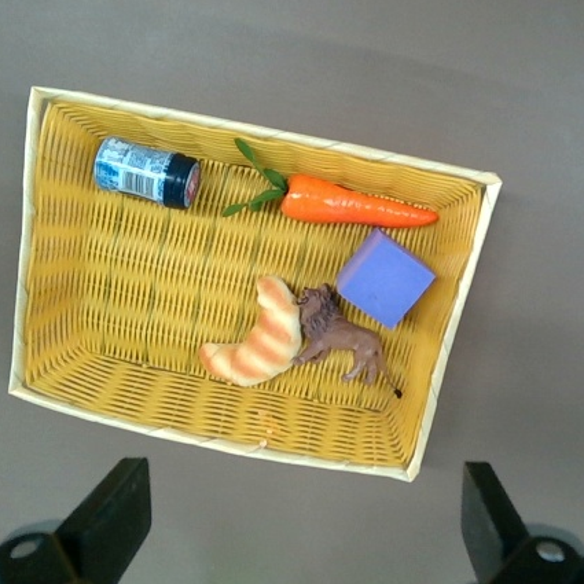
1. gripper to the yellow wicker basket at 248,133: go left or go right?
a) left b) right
a
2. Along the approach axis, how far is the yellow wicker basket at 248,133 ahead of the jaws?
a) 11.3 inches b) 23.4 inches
a
